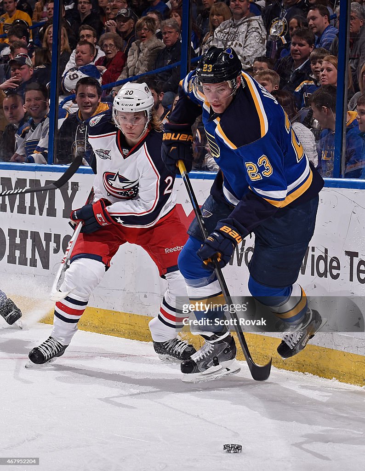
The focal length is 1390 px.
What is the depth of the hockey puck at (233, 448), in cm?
465.6
